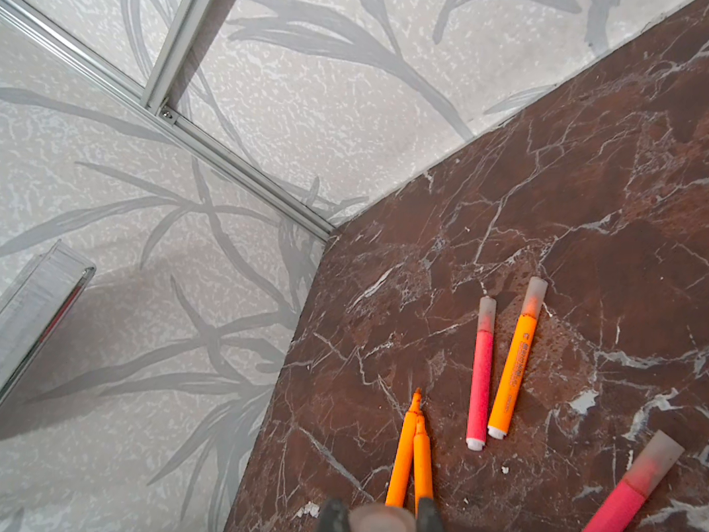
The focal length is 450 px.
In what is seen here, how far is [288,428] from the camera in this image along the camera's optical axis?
653mm

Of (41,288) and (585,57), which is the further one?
(41,288)

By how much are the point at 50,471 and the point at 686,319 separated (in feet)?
2.45

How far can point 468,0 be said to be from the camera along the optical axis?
0.52m

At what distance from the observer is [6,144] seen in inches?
26.99

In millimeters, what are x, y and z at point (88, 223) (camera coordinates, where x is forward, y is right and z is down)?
(722, -416, -63)

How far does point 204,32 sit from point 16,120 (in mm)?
314

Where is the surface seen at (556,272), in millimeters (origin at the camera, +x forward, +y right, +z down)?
(391, 181, 6)

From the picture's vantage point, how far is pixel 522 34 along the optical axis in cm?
53.2

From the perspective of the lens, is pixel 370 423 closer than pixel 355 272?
Yes

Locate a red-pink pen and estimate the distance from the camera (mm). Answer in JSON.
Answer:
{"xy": [481, 370], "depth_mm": 391}

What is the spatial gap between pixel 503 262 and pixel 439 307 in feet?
0.29

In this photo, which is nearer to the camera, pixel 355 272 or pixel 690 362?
pixel 690 362

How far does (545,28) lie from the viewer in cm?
51.8

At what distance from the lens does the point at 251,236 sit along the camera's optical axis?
87.6 cm

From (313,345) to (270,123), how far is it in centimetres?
36.4

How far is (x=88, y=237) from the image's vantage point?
28.23 inches

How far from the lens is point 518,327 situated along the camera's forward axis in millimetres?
380
